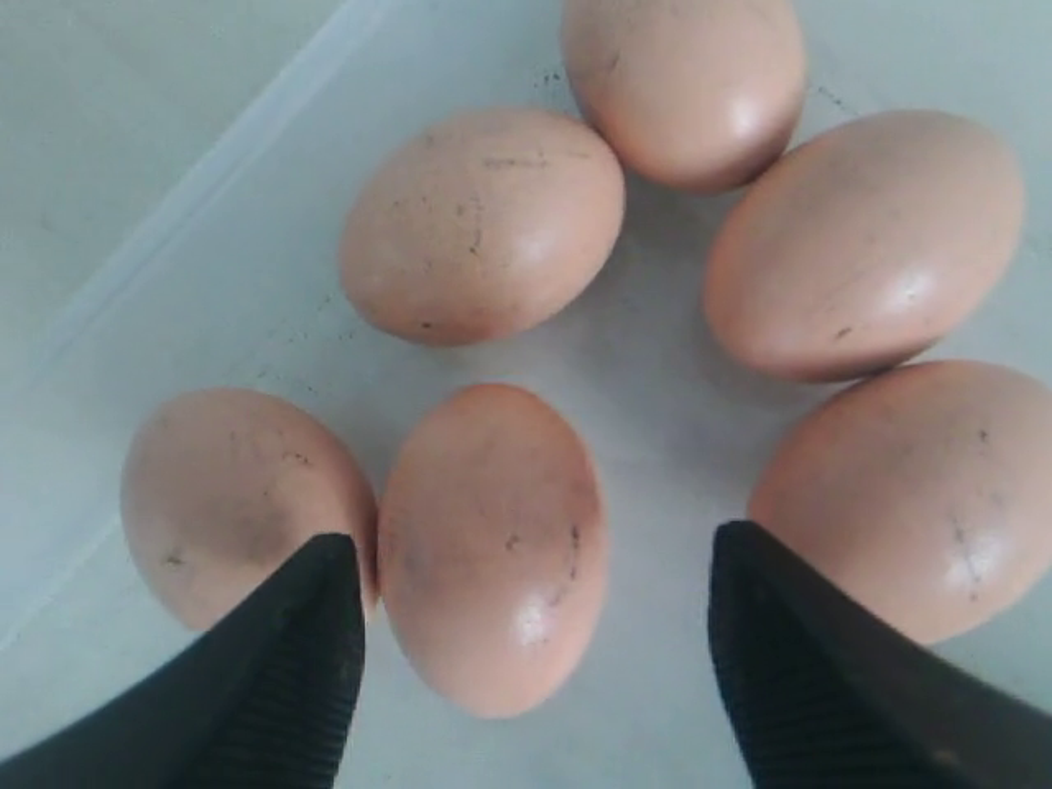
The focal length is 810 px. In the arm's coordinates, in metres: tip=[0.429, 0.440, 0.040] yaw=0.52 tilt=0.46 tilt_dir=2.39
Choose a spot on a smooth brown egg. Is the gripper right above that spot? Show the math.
Smooth brown egg: pixel (490, 217)
Going straight down, the gripper lands at: (533, 590)
Gap right in the image ≈ -0.010 m
Gap up in the image ≈ 0.060 m
Image right, in the arm's axes = (cos(yaw), sin(yaw)) = (cos(0.52), sin(0.52)) = (0.868, 0.497)
Image up, in the arm's axes = (-sin(yaw), cos(yaw)) = (-0.497, 0.868)
Move = gap right × image right + gap up × image up = -0.010 × (0.868, 0.497) + 0.060 × (-0.497, 0.868) = (-0.038, 0.047) m
New position = tip + move = (0.429, 0.440) + (-0.038, 0.047) = (0.391, 0.487) m
Distance to move = √((-0.038)² + 0.047²) = 0.060 m
Lined up (within 0.02 m)? 0.060 ≥ 0.02, so no
